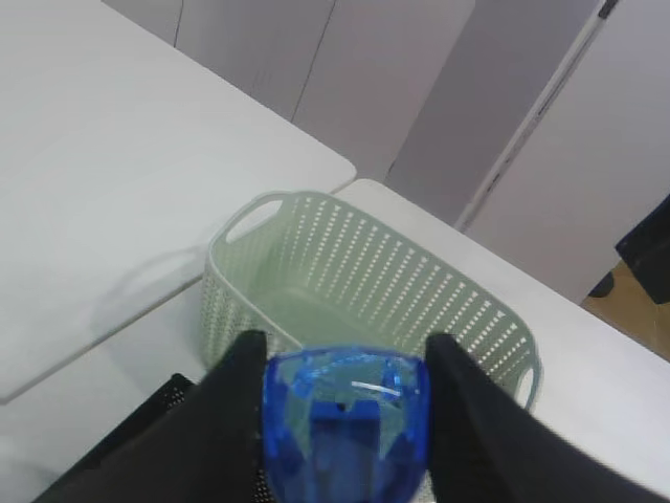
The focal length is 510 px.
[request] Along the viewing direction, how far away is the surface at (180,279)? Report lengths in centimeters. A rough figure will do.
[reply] 41 centimeters
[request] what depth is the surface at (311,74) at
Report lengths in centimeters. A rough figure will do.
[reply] 170 centimeters
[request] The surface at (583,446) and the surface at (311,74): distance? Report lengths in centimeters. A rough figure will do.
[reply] 148 centimeters
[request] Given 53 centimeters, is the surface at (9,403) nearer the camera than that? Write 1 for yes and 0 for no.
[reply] 1
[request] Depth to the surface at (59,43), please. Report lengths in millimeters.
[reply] 634 millimeters
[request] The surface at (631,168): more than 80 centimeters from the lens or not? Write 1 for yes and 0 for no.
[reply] 1
